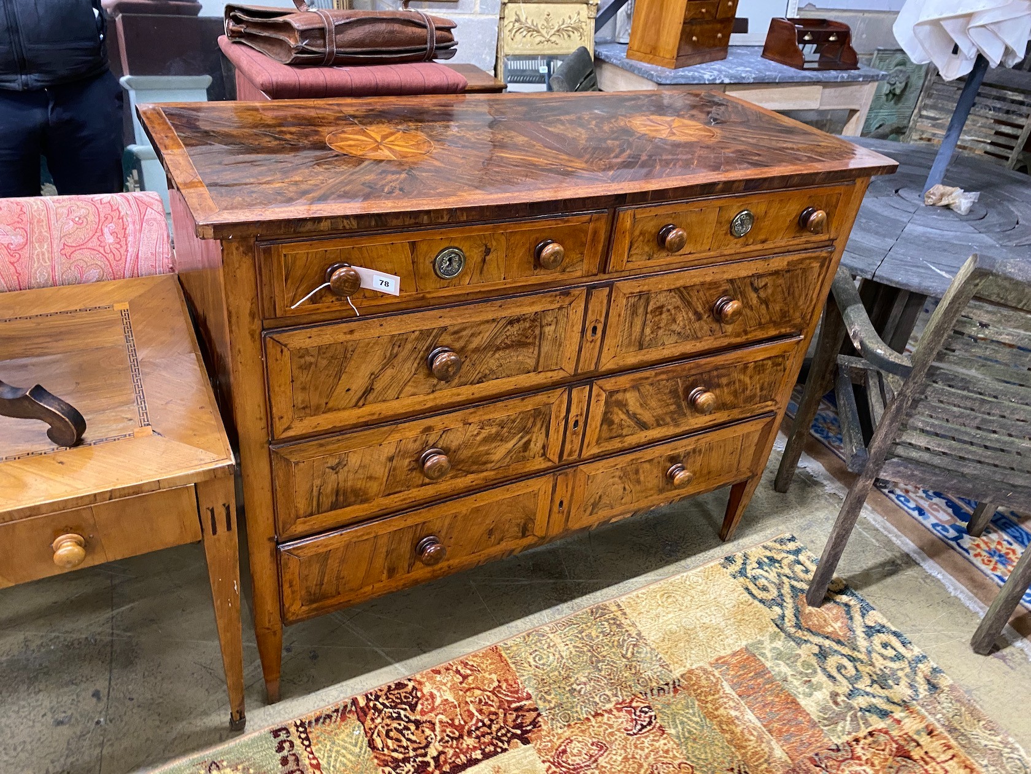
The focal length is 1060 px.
depth of the grey marble table top @ (732, 68) - 3.48 m
the tapered leg @ (225, 582) range from camera - 1.80 m
the drawer front @ (424, 271) camera range - 1.71 m
Euclidean the tapered leg @ (225, 582)–the drawer front @ (424, 271) - 0.63 m
shallower of the spot at (671, 311) and the spot at (133, 532) - The spot at (133, 532)
the inlaid marquetry top @ (475, 153) depth value - 1.88 m
